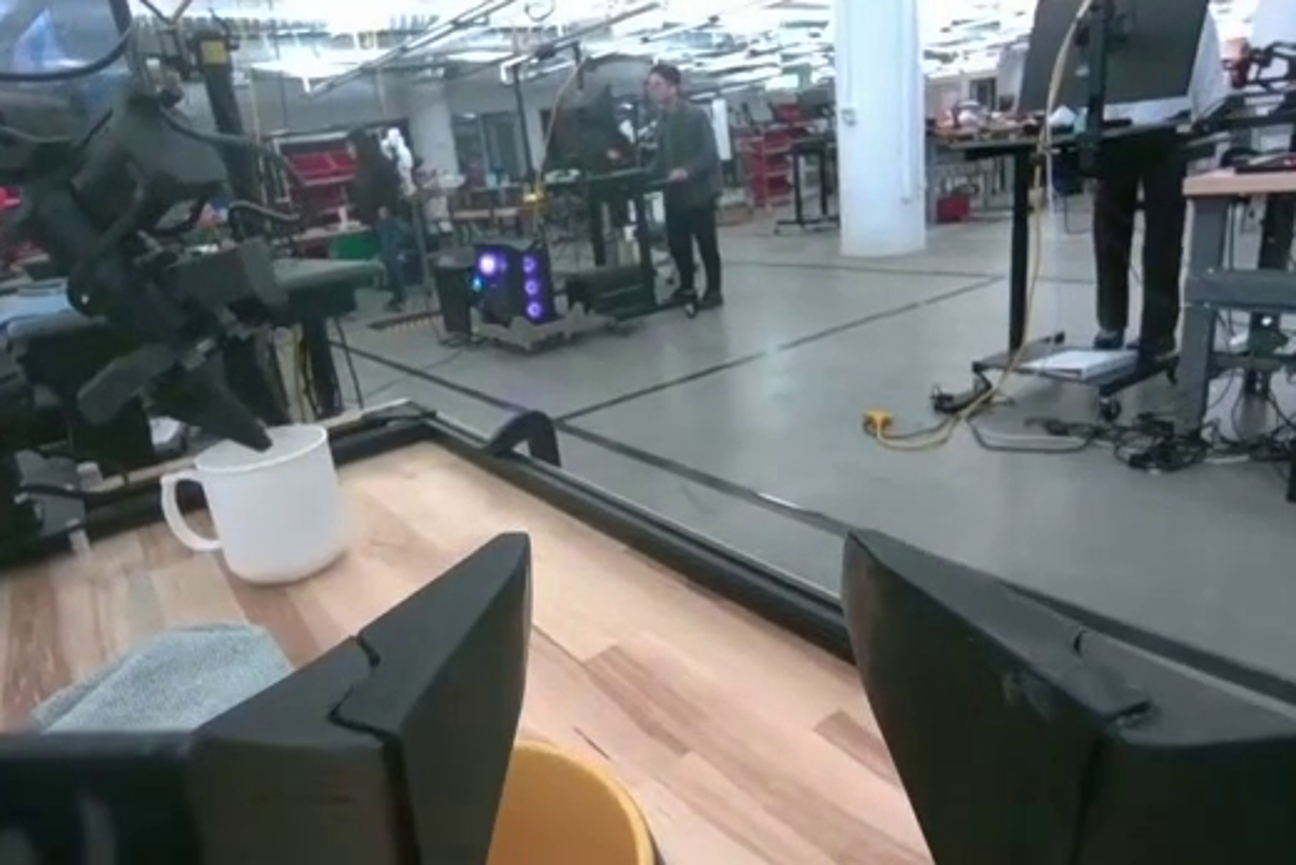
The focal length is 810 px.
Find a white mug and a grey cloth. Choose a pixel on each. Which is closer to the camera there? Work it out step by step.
White mug: at (272, 494), depth: about 52.6 cm
Grey cloth: at (195, 669), depth: about 40.4 cm
Depths: 40.4 < 52.6
Closer: grey cloth
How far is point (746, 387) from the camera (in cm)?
390.7
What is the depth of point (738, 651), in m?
0.417
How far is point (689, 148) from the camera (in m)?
4.922
